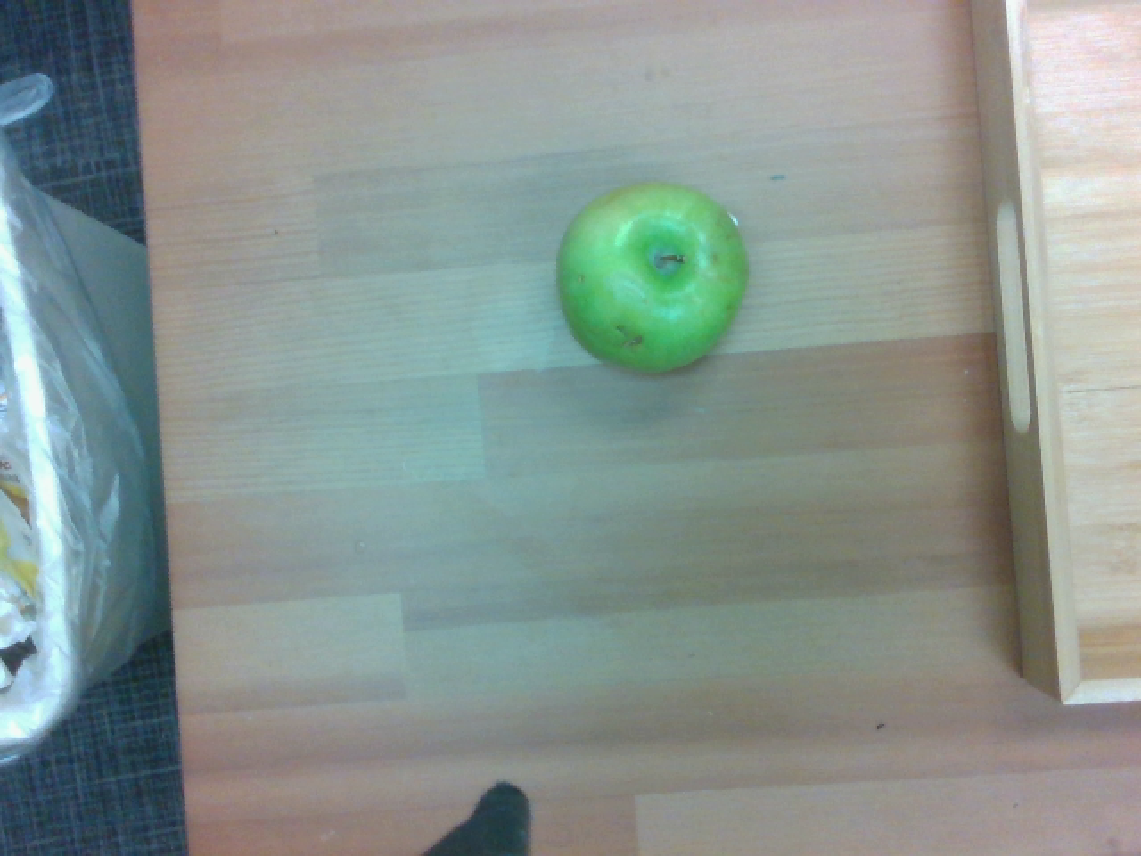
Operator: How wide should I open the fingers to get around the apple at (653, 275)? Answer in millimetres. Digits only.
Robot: 68
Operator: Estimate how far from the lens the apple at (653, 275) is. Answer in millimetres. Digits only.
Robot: 377
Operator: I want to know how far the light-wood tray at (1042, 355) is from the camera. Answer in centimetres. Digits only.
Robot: 37.4
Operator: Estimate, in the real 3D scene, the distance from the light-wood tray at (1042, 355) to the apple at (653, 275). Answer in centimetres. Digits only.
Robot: 13.6
